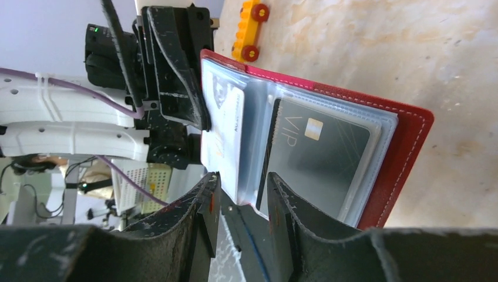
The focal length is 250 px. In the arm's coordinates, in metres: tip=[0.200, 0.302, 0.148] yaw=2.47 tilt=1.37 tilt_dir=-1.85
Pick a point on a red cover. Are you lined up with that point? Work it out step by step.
Red cover: pixel (416, 117)
Going straight down, the gripper lands at: (384, 187)
Offset right in the image ≈ 0.078 m
Offset up in the image ≈ 0.021 m
Image right, in the arm's axes = (cos(yaw), sin(yaw)) = (cos(2.47), sin(2.47)) = (-0.783, 0.622)
Image up, in the arm's axes = (-sin(yaw), cos(yaw)) = (-0.622, -0.783)
Move = offset right × image right + offset up × image up = 0.078 × (-0.783, 0.622) + 0.021 × (-0.622, -0.783) = (-0.074, 0.032) m
Target = tip + move = (0.200, 0.302) + (-0.074, 0.032) = (0.126, 0.334) m
Distance to move = √((-0.074)² + 0.032²) = 0.081 m
Lined up (within 0.02 m)? 0.081 ≥ 0.02, so no
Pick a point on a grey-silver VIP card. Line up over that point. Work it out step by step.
Grey-silver VIP card: pixel (317, 142)
Going straight down, the gripper lands at: (384, 187)
Offset right in the image ≈ 0.031 m, after correcting for the viewing angle (in raw pixels, the point is left of the landing spot)
Offset up in the image ≈ 0.018 m
Image right, in the arm's axes = (cos(yaw), sin(yaw)) = (cos(2.47), sin(2.47)) = (-0.783, 0.622)
Image up, in the arm's axes = (-sin(yaw), cos(yaw)) = (-0.622, -0.783)
Move = offset right × image right + offset up × image up = 0.031 × (-0.783, 0.622) + 0.018 × (-0.622, -0.783) = (-0.035, 0.005) m
Target = tip + move = (0.200, 0.302) + (-0.035, 0.005) = (0.165, 0.307) m
Distance to move = √((-0.035)² + 0.005²) = 0.035 m
Lined up before the move (within 0.02 m)? 0.035 ≥ 0.02, so no
